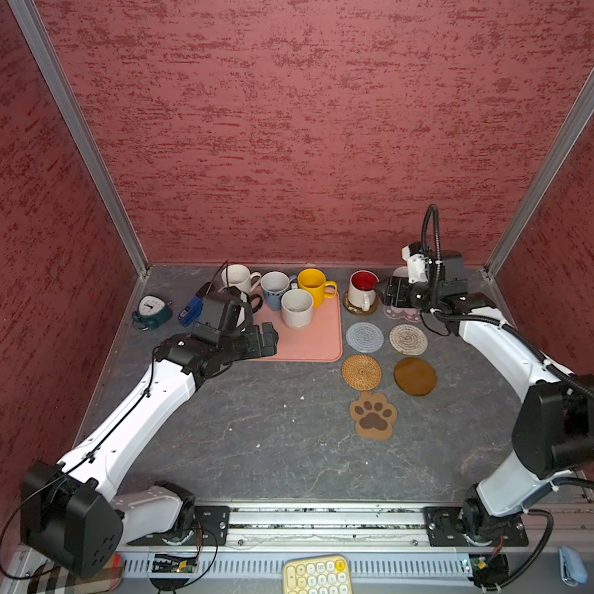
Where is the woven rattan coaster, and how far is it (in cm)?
(361, 372), 98.4 cm
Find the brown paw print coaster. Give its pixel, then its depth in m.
(374, 417), 0.912 m
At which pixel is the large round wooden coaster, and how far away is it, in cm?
(415, 376), 97.8 cm
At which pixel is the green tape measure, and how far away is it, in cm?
(153, 311), 106.3 cm
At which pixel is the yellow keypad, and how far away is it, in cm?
(323, 576), 69.0 cm
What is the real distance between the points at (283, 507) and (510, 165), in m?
1.03
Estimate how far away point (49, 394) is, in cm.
82.8
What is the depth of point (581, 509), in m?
0.79
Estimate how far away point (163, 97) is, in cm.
85.3
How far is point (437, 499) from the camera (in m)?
0.80
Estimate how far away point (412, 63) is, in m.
0.79
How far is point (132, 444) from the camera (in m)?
0.46
